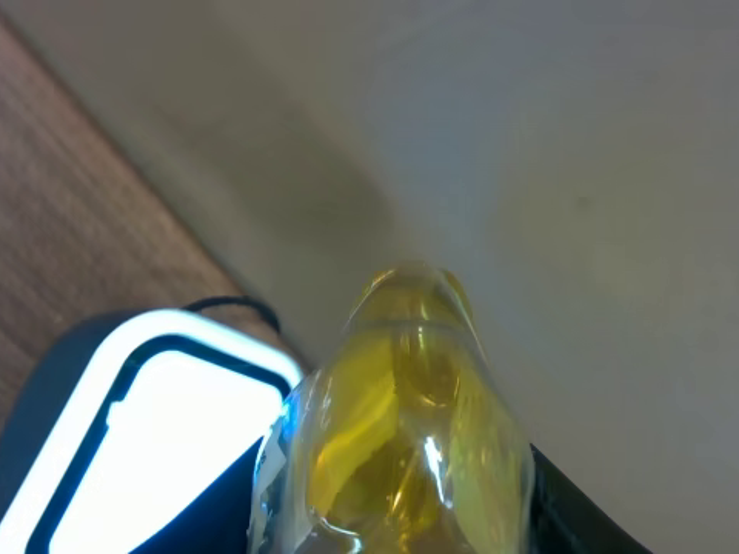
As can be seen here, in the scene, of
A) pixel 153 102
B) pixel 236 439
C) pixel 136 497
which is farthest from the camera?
pixel 153 102

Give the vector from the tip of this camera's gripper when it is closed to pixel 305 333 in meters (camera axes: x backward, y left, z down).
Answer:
(-0.212, 0.043, 0.000)

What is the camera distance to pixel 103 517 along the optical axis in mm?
167

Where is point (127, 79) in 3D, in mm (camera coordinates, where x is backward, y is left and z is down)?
(-228, 109, -89)

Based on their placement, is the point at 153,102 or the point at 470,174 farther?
the point at 153,102

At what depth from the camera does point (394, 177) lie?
20.5 cm

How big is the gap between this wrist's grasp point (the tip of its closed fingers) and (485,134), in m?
0.123

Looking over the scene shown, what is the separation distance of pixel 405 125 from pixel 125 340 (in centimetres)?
12.2

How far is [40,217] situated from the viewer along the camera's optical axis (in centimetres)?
22.9

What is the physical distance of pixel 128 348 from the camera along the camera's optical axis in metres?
0.165

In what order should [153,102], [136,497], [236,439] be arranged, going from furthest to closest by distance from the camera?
[153,102] > [236,439] > [136,497]

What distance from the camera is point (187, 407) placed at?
0.182 m

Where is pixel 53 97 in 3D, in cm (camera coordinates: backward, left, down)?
(-24.0, 14.9, -8.5)

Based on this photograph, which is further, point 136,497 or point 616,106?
point 136,497

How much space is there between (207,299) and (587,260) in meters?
0.199

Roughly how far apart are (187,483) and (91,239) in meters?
0.129

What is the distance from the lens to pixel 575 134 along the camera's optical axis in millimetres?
163

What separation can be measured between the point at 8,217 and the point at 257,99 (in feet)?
0.391

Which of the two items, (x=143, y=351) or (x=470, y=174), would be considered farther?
(x=470, y=174)

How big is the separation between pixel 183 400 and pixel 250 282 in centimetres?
12.0

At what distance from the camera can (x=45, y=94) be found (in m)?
0.238

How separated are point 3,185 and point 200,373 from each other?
0.126m

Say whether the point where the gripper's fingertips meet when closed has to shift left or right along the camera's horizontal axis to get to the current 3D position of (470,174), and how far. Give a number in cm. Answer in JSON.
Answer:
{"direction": "right", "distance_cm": 3.4}

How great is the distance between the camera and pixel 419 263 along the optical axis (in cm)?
23.2

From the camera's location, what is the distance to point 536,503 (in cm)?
7.1

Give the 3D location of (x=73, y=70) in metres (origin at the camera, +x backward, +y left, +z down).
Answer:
(-0.237, 0.137, -0.096)

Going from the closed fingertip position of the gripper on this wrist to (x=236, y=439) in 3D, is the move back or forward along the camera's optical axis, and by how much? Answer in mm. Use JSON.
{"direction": "forward", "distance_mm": 103}
